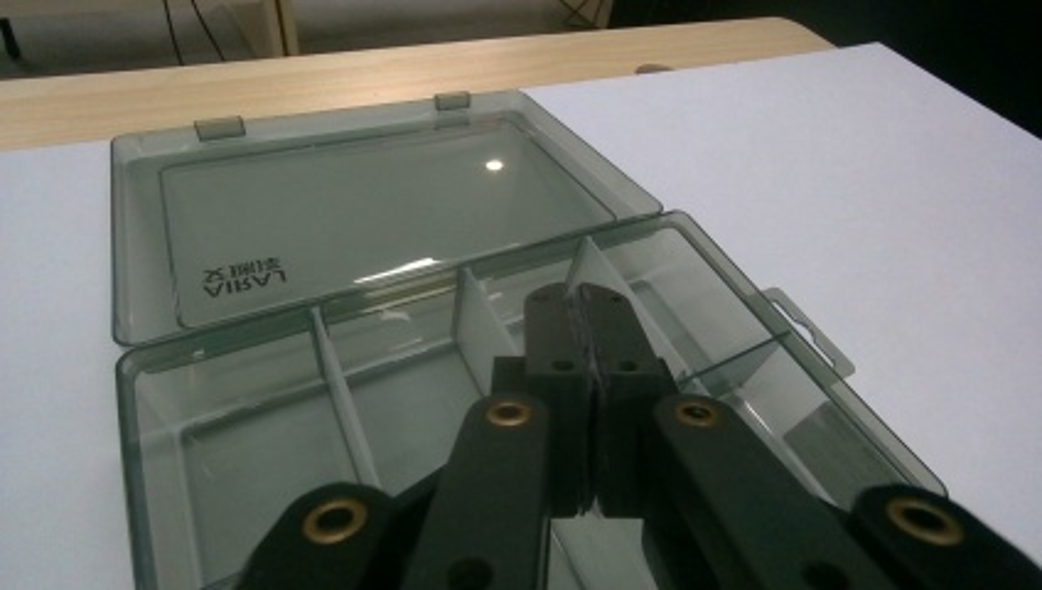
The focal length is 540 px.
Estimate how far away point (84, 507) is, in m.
0.148
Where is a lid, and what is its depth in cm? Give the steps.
Location: (281, 212)
Endpoints: (115, 243), (571, 134)
Size in the image = √((571 - 115)² + (243 - 134)²) = 469 px
Actual size ≈ 20.7 cm
Distance from the camera = focal length · actual size / size in the image = 540 · 20.7 / 469 = 23.8 cm
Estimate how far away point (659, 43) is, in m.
0.454
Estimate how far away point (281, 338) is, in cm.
15.6
